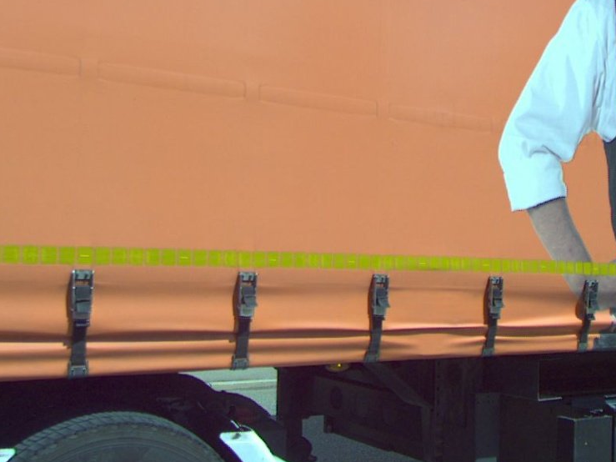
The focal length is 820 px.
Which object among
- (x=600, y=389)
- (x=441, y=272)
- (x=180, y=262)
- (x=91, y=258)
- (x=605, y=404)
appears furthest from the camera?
(x=600, y=389)

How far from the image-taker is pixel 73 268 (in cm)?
238

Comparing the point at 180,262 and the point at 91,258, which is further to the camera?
the point at 180,262

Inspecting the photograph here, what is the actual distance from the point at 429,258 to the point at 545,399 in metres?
1.78

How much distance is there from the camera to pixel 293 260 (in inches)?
125

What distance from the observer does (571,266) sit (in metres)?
3.57

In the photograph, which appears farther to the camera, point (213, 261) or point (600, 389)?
point (600, 389)

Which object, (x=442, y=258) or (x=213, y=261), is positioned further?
(x=442, y=258)

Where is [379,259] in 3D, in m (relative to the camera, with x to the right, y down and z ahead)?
(0.26, 0.10, 3.00)

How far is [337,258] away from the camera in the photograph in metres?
2.87

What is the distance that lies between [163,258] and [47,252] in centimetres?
57

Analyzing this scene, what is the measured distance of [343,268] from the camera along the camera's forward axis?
2906 millimetres

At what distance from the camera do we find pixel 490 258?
333cm

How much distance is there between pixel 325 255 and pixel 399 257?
0.37 meters

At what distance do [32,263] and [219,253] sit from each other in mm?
593

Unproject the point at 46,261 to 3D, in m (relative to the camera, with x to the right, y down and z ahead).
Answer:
(-0.73, 0.08, 2.26)

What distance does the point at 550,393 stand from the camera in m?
4.04

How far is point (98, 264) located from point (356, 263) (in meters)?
0.96

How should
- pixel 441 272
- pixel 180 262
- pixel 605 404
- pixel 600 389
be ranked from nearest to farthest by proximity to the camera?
pixel 180 262, pixel 441 272, pixel 605 404, pixel 600 389

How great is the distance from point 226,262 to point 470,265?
1106 mm

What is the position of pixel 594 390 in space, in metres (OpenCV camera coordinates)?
(1.51, 0.81, 4.34)

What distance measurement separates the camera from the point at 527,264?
3405mm

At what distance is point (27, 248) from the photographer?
225 centimetres
